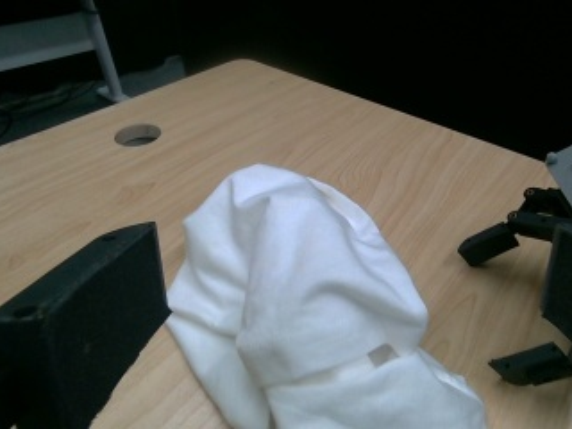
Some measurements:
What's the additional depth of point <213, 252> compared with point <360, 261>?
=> 5.5 centimetres
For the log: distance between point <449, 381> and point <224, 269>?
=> 15.3 centimetres
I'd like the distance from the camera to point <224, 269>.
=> 26.1 centimetres
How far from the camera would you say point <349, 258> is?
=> 20.8 centimetres
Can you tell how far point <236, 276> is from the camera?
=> 25.7 centimetres
